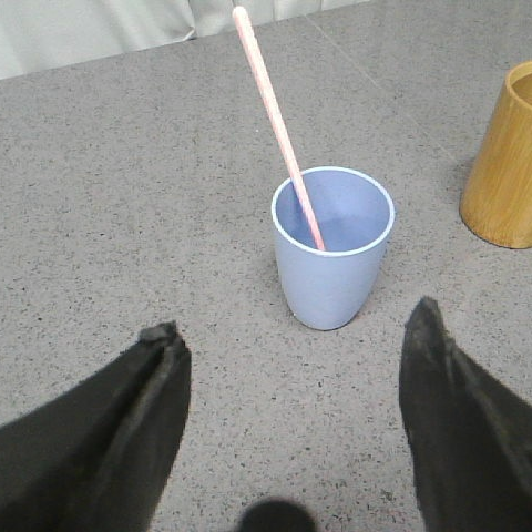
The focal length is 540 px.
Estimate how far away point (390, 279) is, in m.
0.439
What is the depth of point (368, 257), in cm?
32.8
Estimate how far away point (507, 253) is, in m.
0.461
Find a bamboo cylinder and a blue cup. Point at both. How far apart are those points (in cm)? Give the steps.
Bamboo cylinder: at (509, 213), depth: about 43.8 cm
Blue cup: at (326, 285), depth: about 34.4 cm
Difference across the image: about 15.8 cm
Depth difference = 43.8 - 34.4 = 9.4 cm
Total distance = sqrt(difference across the image^2 + depth difference^2) = sqrt(15.8^2 + 9.4^2) = 18.4 cm
